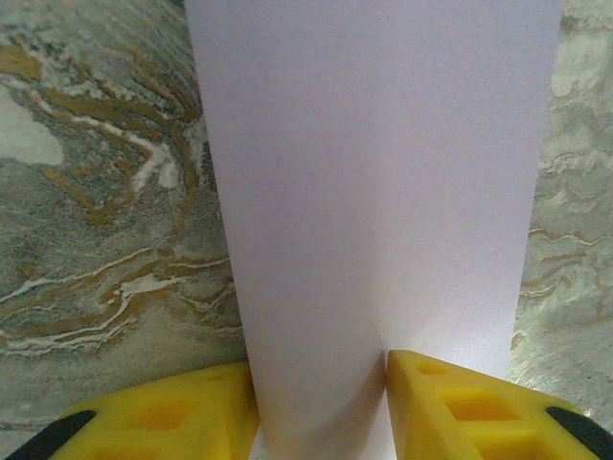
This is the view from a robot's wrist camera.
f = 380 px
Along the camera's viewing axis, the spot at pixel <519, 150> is 10cm out.
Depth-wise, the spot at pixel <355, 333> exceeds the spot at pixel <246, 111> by 2cm.
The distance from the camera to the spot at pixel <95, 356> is 7cm.
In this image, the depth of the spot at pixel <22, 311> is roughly 7cm.
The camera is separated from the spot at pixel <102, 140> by 6cm.
